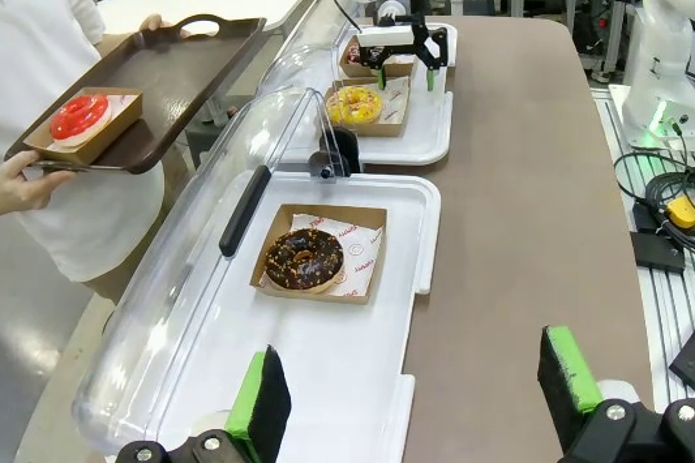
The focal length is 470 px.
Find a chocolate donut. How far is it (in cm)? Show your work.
Position in the image: (305, 260)
Edge pixels: (268, 254), (341, 265)
Apparent span = √((341 - 268)² + (265 - 254)²) = 74 px
Actual span ≈ 8.9 cm
Depth = focal length · actual span / apparent span = 470 · 8.9 / 74 = 56.5 cm
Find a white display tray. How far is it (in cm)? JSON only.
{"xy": [342, 351], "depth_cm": 48.0}
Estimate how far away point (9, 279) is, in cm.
181.2
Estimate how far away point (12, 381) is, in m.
1.434
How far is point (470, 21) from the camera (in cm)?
100.6
